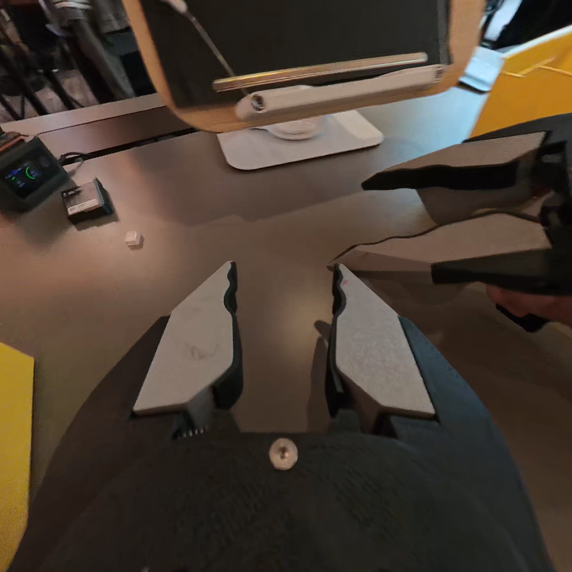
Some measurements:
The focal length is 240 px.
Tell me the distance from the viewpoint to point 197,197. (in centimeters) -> 28.0 centimeters
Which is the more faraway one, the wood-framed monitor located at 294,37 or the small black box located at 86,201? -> the small black box
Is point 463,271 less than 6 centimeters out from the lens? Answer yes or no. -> no
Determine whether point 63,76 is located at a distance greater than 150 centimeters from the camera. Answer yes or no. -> yes
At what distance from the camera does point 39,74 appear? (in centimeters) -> 215.1 centimeters
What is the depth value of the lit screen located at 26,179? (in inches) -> 10.0 inches
